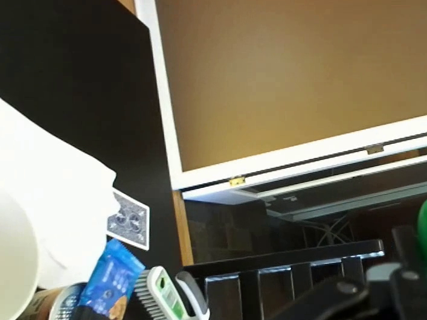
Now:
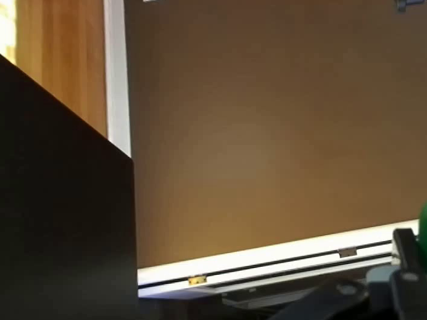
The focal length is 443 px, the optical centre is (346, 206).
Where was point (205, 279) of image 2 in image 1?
[244, 180]
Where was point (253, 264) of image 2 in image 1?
[288, 163]
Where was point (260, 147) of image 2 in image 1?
[285, 48]
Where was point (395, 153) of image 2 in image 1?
[420, 45]
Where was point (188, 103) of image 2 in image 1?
[213, 8]
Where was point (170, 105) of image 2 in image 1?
[196, 11]
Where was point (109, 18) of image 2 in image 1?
out of view
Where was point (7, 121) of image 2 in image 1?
out of view
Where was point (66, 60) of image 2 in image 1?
out of view
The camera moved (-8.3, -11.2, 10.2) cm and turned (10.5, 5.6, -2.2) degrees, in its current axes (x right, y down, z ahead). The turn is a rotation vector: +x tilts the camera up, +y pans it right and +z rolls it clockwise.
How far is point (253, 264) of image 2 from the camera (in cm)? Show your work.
In image 1: (288, 163)
Lens distortion: small
Corrected for the turn = (288, 163) rotated by (-10.5, -5.6, 2.2) degrees = (243, 241)
Shift in y = 241 - 264 = -23 px
Pixels from centre = 241 - 206 = 35 px
Depth = (focal length · move down - pixels from centre · move ahead) / shift = (443 · (-11.2) - 35 · 10.2) / (-23) = (-4961.6 - 357) / (-23) = -5318.6 / (-23) = 231.2 cm
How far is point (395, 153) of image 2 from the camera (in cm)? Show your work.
In image 1: (420, 45)
Lens distortion: small
Corrected for the turn = (420, 45) rotated by (-10.5, -5.6, 2.2) degrees = (378, 135)
Shift in y = 135 - 153 = -18 px
Pixels from centre = 135 - 206 = -71 px
Depth = (focal length · move down - pixels from centre · move ahead) / shift = (443 · (-11.2) - (-71) · 10.2) / (-18) = (-4961.6 - (-724.2)) / (-18) = -4237.4 / (-18) = 235.4 cm
